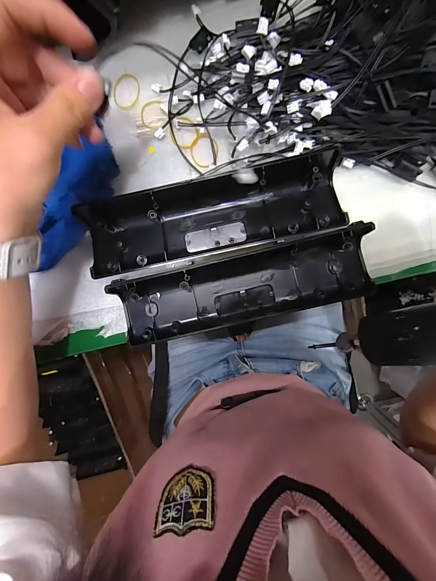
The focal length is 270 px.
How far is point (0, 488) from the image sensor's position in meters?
0.20

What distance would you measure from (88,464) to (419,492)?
1263 mm

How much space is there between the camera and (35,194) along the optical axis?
5.97 inches

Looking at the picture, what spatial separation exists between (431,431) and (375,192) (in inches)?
9.32

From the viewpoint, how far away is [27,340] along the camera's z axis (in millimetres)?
217

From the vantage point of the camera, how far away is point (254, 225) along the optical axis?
26.5cm

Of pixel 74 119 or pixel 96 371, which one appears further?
pixel 96 371

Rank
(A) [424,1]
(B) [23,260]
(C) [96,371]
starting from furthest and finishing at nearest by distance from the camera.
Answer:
(C) [96,371] > (A) [424,1] > (B) [23,260]

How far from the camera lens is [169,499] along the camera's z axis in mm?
196

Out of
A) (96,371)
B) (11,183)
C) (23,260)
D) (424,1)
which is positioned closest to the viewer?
(11,183)

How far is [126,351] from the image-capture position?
0.70 m

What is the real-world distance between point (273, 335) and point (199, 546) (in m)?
0.35

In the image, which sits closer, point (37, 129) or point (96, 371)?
point (37, 129)

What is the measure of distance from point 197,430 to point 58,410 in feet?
3.11

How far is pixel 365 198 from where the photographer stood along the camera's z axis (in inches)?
10.36

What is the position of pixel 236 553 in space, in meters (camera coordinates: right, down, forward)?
(0.011, 0.156, 0.158)

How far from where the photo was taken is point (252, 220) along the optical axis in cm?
26.5

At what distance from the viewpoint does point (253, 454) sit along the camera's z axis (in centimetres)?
22.3

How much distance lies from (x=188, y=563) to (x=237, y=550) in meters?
0.03

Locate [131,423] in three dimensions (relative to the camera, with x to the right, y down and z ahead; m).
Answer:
(-0.199, 0.306, 0.611)

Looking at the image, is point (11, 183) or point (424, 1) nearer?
point (11, 183)

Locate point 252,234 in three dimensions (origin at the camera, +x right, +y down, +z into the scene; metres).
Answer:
(0.034, -0.056, 0.264)

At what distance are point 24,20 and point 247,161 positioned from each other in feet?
0.60
